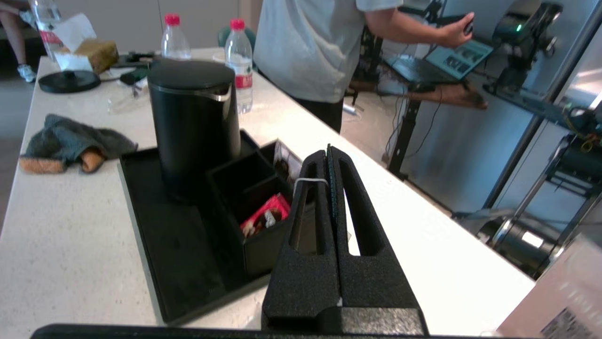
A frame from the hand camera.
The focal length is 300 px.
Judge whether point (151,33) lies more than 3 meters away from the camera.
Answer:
No.
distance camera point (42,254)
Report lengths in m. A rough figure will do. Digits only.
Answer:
0.39
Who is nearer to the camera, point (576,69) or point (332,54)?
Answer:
point (332,54)
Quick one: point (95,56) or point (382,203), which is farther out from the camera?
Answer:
point (95,56)
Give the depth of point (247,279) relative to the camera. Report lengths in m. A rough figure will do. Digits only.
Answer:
0.36
